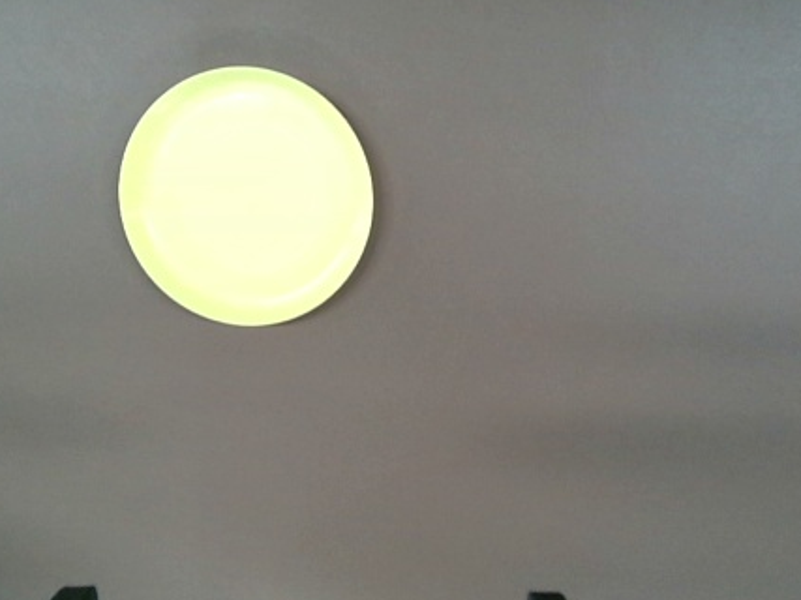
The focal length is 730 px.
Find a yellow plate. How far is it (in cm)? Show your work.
Location: (244, 184)
Opposite edges: (154, 104), (337, 287)
Span in pixels = √((337 − 154)² + (287 − 104)²) = 259 px
Actual span ≈ 18.4 cm
Depth = focal length × actual span / span in pixels = 730 × 18.4 / 259 = 51.9 cm
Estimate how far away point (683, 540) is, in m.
0.59
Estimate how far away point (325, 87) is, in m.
0.52
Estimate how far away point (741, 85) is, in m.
0.51
